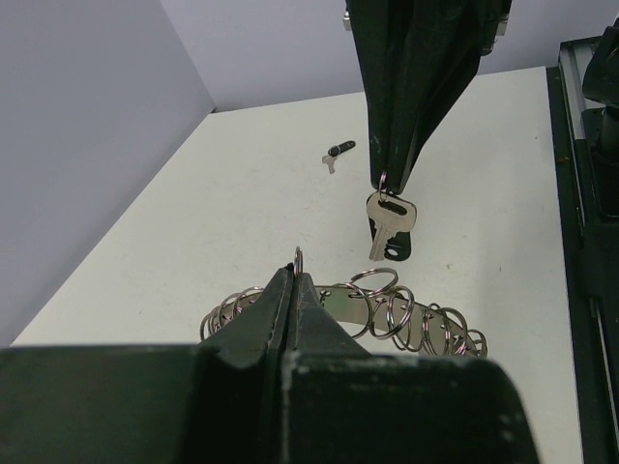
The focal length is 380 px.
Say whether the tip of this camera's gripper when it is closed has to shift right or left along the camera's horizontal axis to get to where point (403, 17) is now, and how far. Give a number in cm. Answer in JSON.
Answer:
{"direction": "right", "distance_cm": 4.3}

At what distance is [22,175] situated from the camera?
572 millimetres

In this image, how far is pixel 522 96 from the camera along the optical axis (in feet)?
1.883

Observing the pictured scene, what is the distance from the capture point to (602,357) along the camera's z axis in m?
0.310

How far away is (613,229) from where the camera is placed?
0.379 m

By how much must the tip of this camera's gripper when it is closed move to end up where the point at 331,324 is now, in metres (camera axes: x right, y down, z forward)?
(0.011, 0.004, -0.057)

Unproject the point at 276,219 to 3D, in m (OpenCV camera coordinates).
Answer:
(-0.046, -0.024, 0.559)

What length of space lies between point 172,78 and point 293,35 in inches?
11.20

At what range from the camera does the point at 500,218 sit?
43.2 cm

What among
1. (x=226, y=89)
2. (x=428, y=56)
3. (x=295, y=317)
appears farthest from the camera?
(x=226, y=89)

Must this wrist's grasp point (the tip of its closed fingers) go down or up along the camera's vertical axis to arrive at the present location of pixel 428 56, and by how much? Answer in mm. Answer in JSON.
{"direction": "up", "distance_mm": 86}

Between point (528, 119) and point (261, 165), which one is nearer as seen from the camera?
point (528, 119)

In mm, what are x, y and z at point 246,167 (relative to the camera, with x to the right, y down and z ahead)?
(-110, -124, 686)

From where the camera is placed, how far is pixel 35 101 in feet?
1.909

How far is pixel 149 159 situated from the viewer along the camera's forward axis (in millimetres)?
784

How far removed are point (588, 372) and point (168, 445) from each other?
37.6cm

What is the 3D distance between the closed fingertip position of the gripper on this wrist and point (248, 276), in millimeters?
357

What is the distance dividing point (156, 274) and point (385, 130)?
48.2 centimetres

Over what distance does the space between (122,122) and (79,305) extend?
36.1cm

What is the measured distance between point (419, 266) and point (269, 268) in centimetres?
18.8

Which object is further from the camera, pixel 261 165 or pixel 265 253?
pixel 261 165

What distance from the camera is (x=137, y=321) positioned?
0.504 metres

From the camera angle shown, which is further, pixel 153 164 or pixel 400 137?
pixel 153 164

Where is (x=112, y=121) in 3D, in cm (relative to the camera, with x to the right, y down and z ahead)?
(-36.4, -21.5, 70.5)

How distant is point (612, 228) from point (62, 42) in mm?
809

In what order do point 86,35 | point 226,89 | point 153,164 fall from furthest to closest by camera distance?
point 226,89, point 153,164, point 86,35

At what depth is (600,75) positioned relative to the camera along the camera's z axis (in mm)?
362
